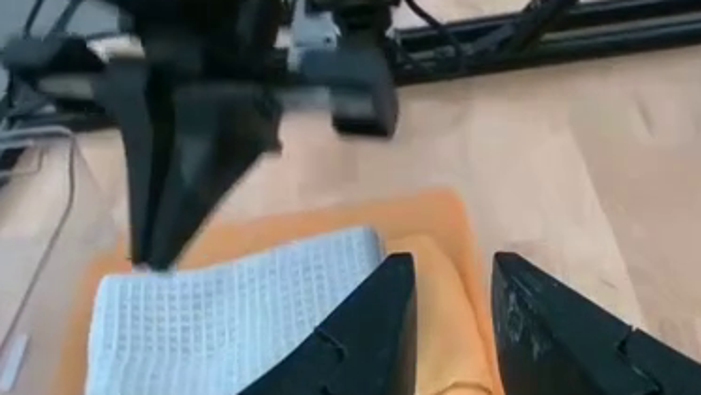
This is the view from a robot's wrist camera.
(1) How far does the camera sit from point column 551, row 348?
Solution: It's 2.9 inches away.
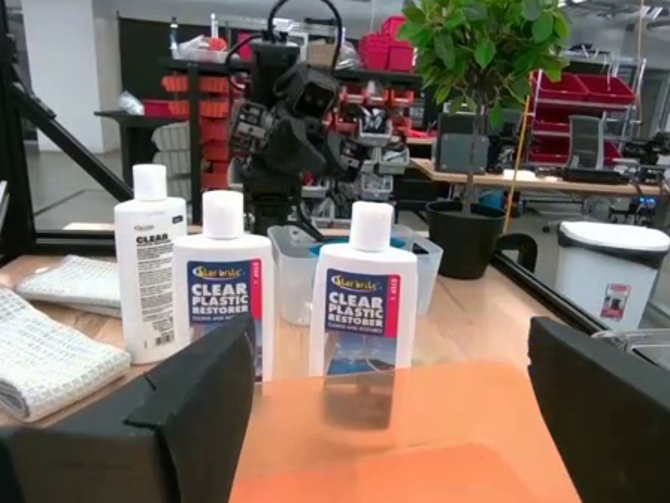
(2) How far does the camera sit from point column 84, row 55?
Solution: It's 191.1 inches away.
